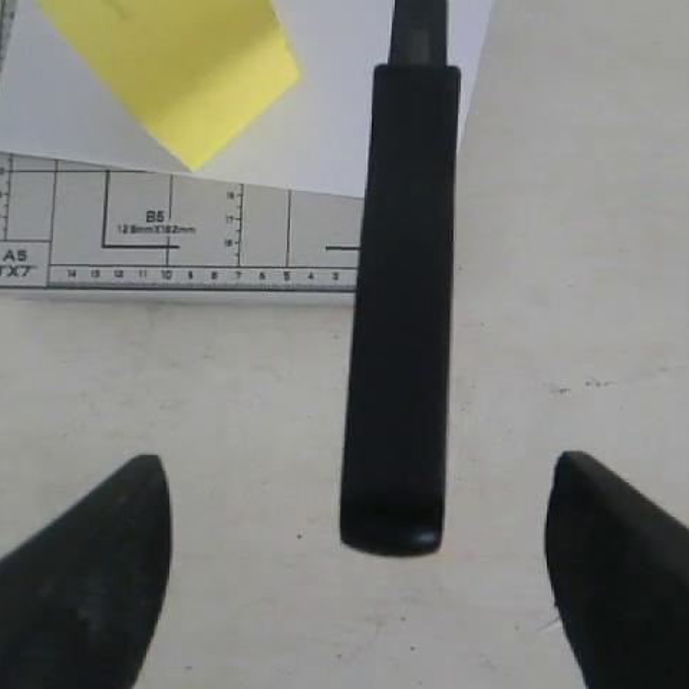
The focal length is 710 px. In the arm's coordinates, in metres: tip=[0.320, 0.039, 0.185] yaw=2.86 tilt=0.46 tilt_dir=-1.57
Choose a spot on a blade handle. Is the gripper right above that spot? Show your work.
Blade handle: at (395, 462)
Where the gripper would land: (360, 499)
Offset right in the picture ~ 0.007 m
Offset up in the picture ~ 0.006 m
Picture right, in the arm's axes = (cos(yaw), sin(yaw)) = (cos(2.86), sin(2.86)) = (-0.961, 0.278)
Picture up, in the arm's axes = (-sin(yaw), cos(yaw)) = (-0.278, -0.961)
Move = offset right * picture right + offset up * picture up = 0.007 * (-0.961, 0.278) + 0.006 * (-0.278, -0.961) = (-0.008, -0.004) m
New position = tip + move = (0.320, 0.039) + (-0.008, -0.004) = (0.312, 0.035) m
Distance to move = sqrt((-0.008)**2 + (-0.004)**2) = 0.009 m
Lined up (within 0.02 m)? 0.009 < 0.02, so yes
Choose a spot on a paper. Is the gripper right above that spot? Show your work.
Paper: at (56, 111)
Where the gripper would land: (360, 499)
Offset right in the picture ~ -0.154 m
Offset up in the picture ~ 0.132 m
Picture right, in the arm's axes = (cos(yaw), sin(yaw)) = (cos(2.86), sin(2.86)) = (-0.961, 0.278)
Picture up, in the arm's axes = (-sin(yaw), cos(yaw)) = (-0.278, -0.961)
Move = offset right * picture right + offset up * picture up = -0.154 * (-0.961, 0.278) + 0.132 * (-0.278, -0.961) = (0.111, -0.170) m
New position = tip + move = (0.320, 0.039) + (0.111, -0.170) = (0.431, -0.131) m
Distance to move = sqrt(0.111**2 + (-0.170)**2) = 0.203 m
Lined up (within 0.02 m)? 0.203 >= 0.02, so no
